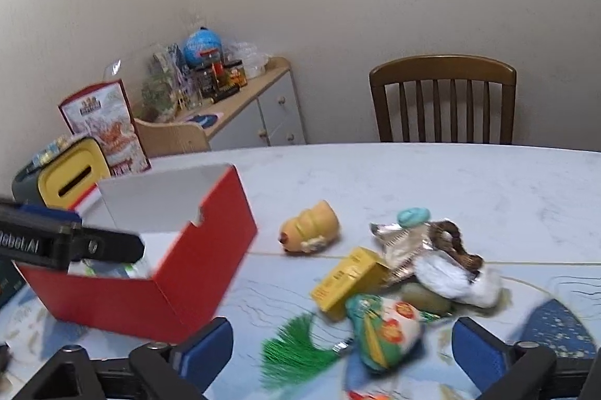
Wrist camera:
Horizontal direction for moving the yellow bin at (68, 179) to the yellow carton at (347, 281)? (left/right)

right

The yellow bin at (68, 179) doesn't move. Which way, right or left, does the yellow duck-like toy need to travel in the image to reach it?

left

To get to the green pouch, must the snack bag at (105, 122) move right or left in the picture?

right

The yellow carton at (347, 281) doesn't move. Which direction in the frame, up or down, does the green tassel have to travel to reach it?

up

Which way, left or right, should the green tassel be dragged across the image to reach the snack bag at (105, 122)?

left

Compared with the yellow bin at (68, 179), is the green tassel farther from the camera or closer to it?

closer

